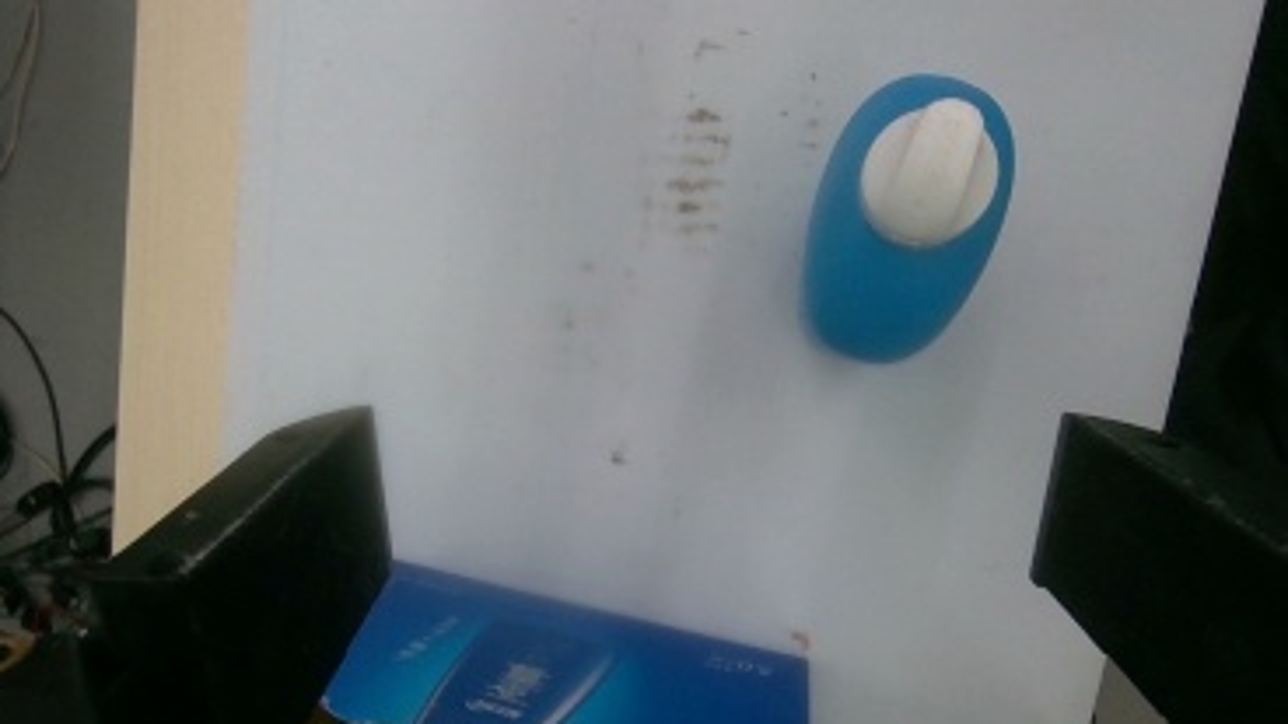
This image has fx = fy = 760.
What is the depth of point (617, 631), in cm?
39.1
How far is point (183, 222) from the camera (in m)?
0.461
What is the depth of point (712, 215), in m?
0.384
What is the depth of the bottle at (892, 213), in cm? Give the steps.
Physical size ≈ 4.9 cm
Endpoints: (820, 185), (989, 252)
Size in the image = √((989 − 820)² + (252 − 185)²) = 182 px
Distance from the camera = focal length × physical size / size in the image = 760 × 4.9 / 182 = 20.5 cm
